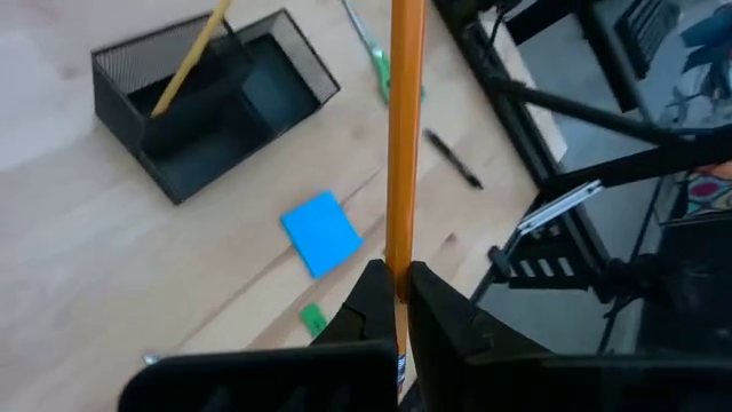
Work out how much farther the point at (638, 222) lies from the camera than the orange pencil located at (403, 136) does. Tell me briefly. by 122.9 in
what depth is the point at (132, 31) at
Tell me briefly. 13.6 in or so.
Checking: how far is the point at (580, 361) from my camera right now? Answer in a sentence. The camera is 1.4 in from the point at (580, 361).
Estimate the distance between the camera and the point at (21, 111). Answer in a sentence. It's about 11.3 in away.
